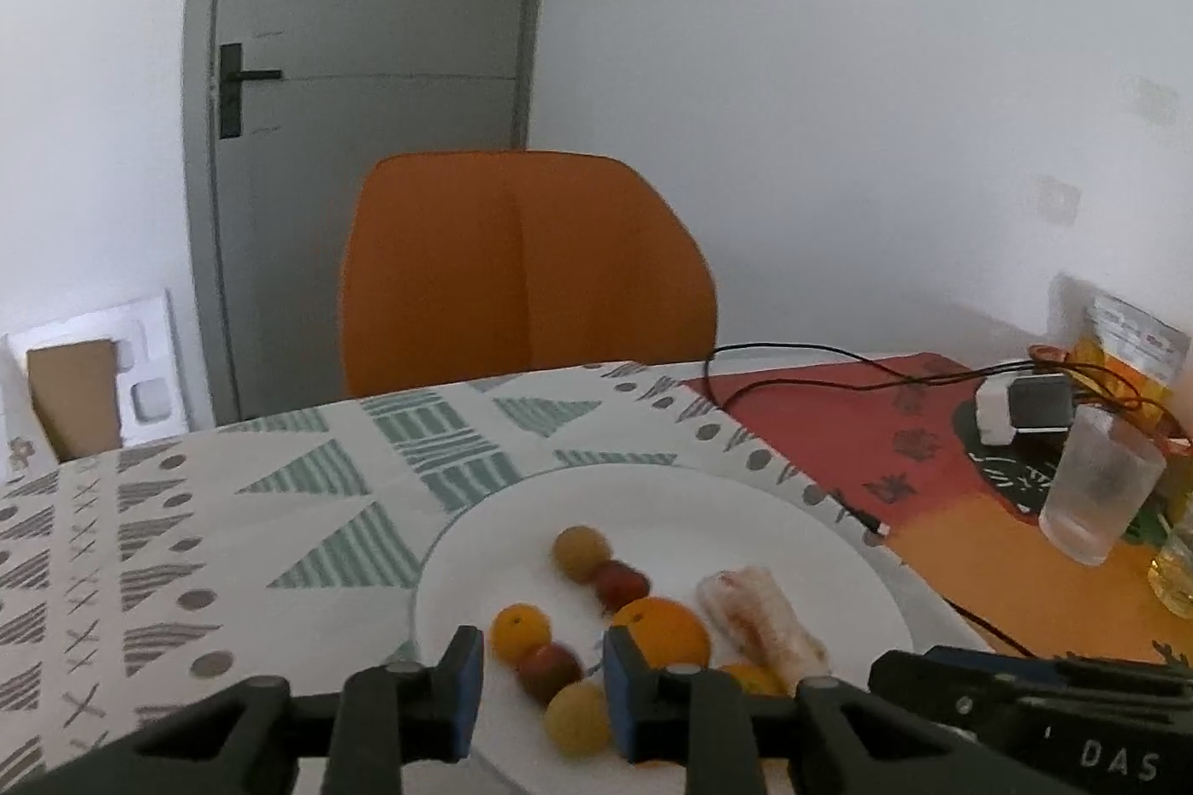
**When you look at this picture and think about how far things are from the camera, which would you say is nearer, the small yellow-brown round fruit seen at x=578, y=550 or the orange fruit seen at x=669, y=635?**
Between the small yellow-brown round fruit seen at x=578, y=550 and the orange fruit seen at x=669, y=635, the one more in the foreground is the orange fruit.

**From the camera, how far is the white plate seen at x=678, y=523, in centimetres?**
The distance from the camera to the white plate seen at x=678, y=523 is 31.9 cm.

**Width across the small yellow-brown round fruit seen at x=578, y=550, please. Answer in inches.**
From the image, the width of the small yellow-brown round fruit seen at x=578, y=550 is estimated at 0.9 in.

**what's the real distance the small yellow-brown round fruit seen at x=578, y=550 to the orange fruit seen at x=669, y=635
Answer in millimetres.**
Straight-line distance, the small yellow-brown round fruit seen at x=578, y=550 to the orange fruit seen at x=669, y=635: 75 mm.

